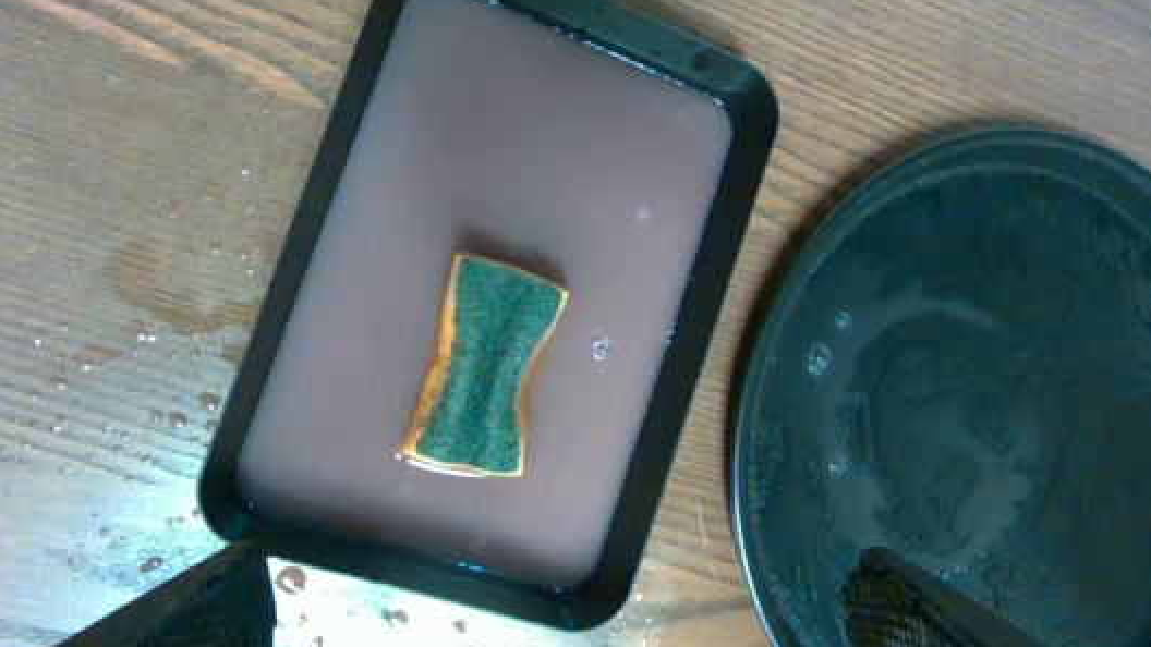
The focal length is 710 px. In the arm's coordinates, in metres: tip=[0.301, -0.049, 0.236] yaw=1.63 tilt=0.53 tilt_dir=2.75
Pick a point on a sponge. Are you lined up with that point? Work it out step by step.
Sponge: pixel (500, 310)
Where the gripper would land: (429, 414)
Error right in the picture ≈ 0.031 m
Error up in the picture ≈ 0.047 m
Picture right, in the arm's axes = (cos(yaw), sin(yaw)) = (cos(1.63), sin(1.63)) = (-0.059, 0.998)
Picture up, in the arm's axes = (-sin(yaw), cos(yaw)) = (-0.998, -0.059)
Move = error right × picture right + error up × picture up = 0.031 × (-0.059, 0.998) + 0.047 × (-0.998, -0.059) = (-0.049, 0.028) m
Target = tip + move = (0.301, -0.049) + (-0.049, 0.028) = (0.252, -0.021) m
Distance to move = √((-0.049)² + 0.028²) = 0.056 m
Lined up (within 0.02 m)? 0.056 ≥ 0.02, so no
